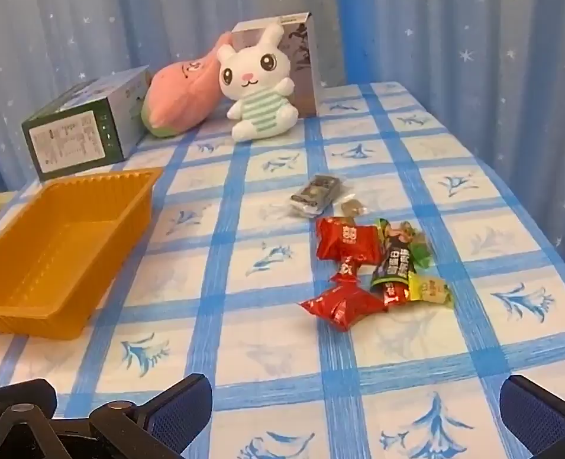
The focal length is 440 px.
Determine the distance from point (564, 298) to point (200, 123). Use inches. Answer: approximately 28.7 inches
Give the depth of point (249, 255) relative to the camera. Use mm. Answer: approximately 486 millimeters
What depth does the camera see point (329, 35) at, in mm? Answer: approximately 910 millimeters
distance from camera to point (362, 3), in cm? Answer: approximately 88.3 centimeters
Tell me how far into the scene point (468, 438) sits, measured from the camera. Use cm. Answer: approximately 26.1 centimeters
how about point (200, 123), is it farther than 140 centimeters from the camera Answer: no
